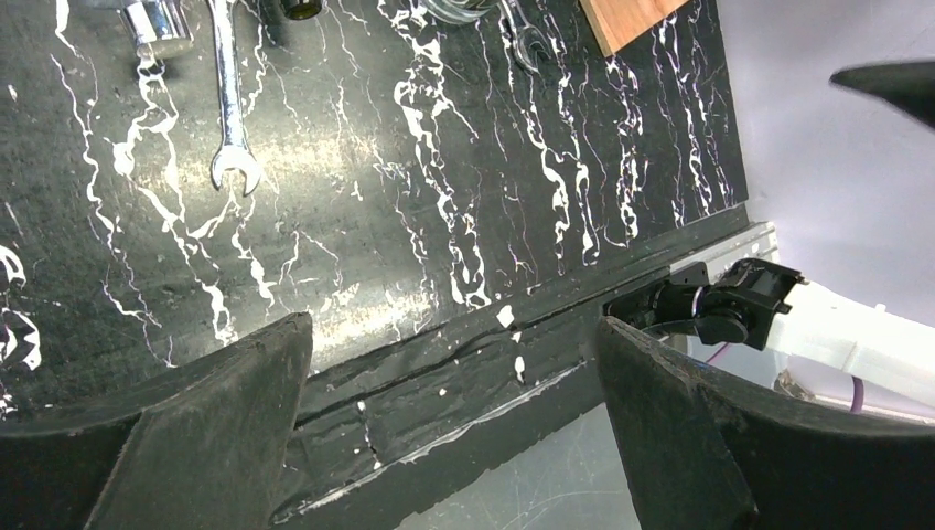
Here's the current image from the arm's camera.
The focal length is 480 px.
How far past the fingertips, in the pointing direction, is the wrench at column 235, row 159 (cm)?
The gripper's remaining advance to be level with the wrench at column 235, row 159 is 20.0 centimetres.
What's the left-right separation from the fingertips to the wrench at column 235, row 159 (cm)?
The lateral offset of the wrench at column 235, row 159 from the gripper fingertips is 16.0 centimetres to the left.
